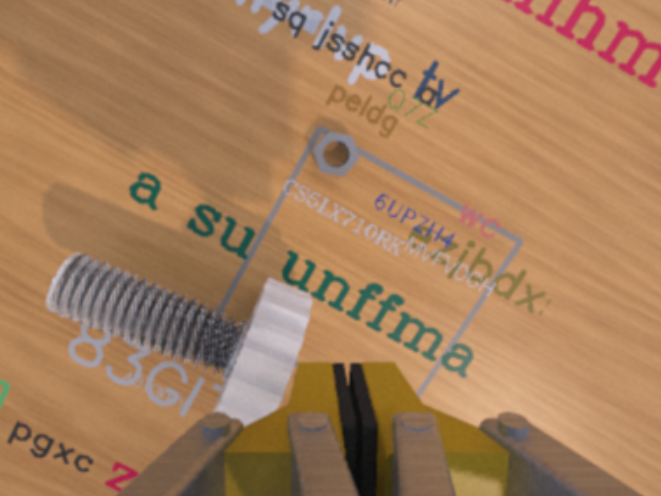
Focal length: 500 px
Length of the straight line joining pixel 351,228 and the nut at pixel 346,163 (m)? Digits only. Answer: 0.02
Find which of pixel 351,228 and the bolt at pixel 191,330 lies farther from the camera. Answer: pixel 351,228
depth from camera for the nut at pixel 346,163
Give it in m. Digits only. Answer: 0.16
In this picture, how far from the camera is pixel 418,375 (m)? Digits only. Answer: 0.18
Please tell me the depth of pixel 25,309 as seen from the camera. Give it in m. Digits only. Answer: 0.17
